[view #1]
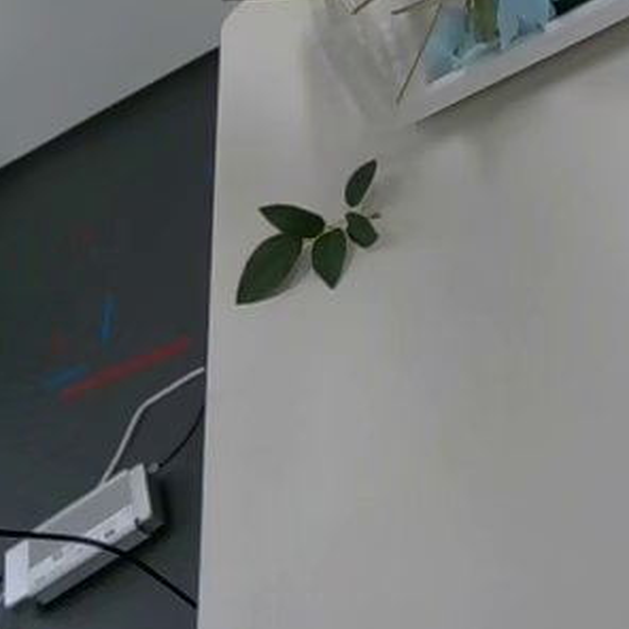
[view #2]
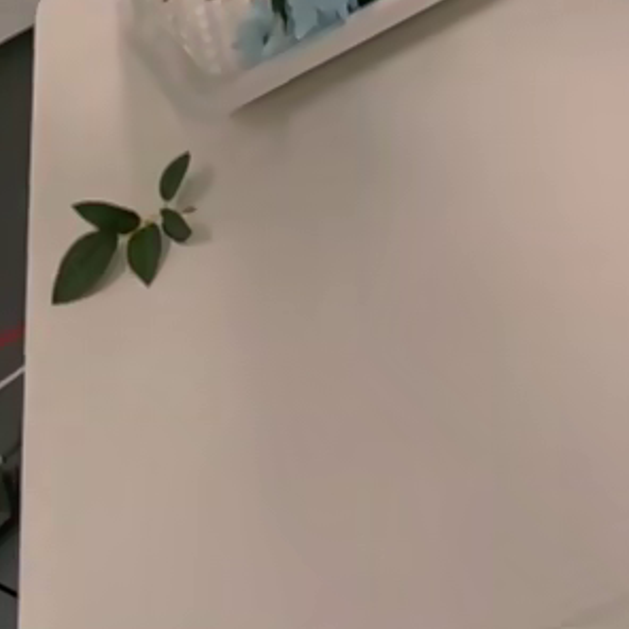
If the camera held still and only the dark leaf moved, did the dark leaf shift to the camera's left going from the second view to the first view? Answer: no
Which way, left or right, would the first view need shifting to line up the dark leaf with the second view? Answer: left
